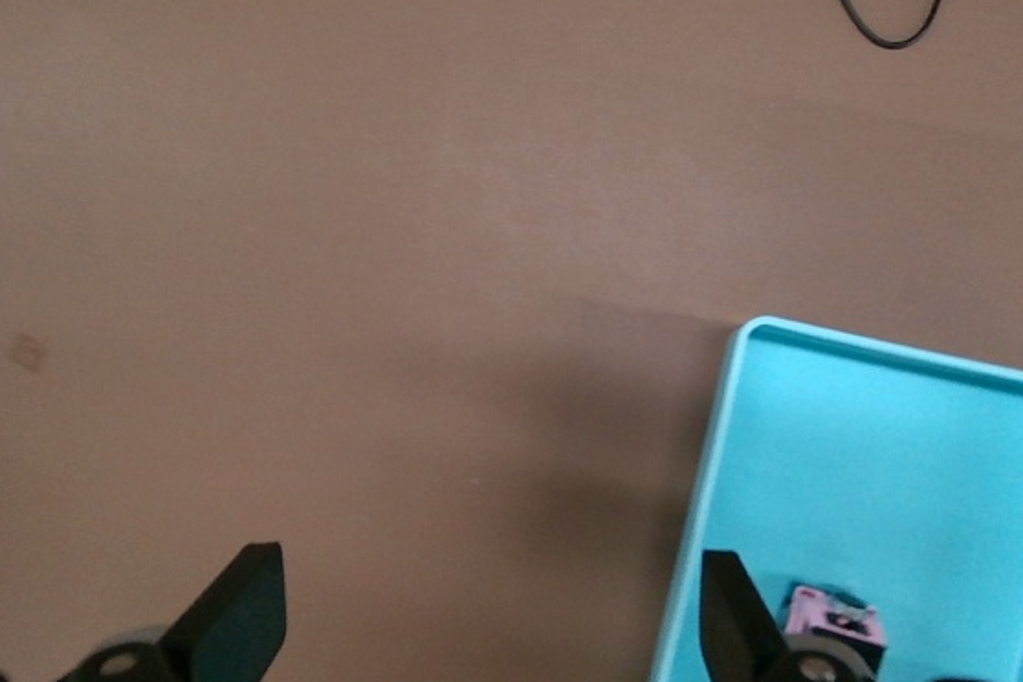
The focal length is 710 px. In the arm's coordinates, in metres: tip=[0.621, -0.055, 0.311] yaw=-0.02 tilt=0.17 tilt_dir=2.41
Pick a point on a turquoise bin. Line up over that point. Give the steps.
Turquoise bin: pixel (946, 488)
Spot straight below the gripper: (587, 397)
Error right in the image ≈ 0.225 m
Error up in the image ≈ -0.057 m
Image right, in the arm's axes = (cos(yaw), sin(yaw)) = (cos(-0.02), sin(-0.02)) = (1.000, -0.020)
Image up, in the arm's axes = (-sin(yaw), cos(yaw)) = (0.020, 1.000)
Move = error right · image right + error up · image up = 0.225 · (1.000, -0.020) + (-0.057) · (0.020, 1.000) = (0.224, -0.061) m
Goal = tip + move = (0.621, -0.055) + (0.224, -0.061) = (0.845, -0.116) m
Distance to move = √(0.224² + (-0.061)²) = 0.232 m
Lined up before the move (within 0.02 m)? 0.232 ≥ 0.02, so no
